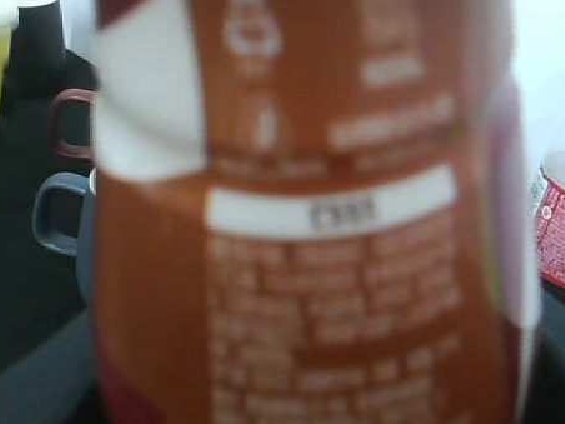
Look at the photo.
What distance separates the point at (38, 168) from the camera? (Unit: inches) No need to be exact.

Maybe 17 inches.

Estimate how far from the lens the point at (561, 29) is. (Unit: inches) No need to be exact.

14 inches or so.

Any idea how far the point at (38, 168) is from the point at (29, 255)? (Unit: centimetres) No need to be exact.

My estimate is 9 centimetres.

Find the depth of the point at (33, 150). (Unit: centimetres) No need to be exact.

Somewhere near 46 centimetres.

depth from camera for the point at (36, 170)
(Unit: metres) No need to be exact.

Estimated at 0.44 metres.

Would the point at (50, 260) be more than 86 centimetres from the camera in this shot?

no

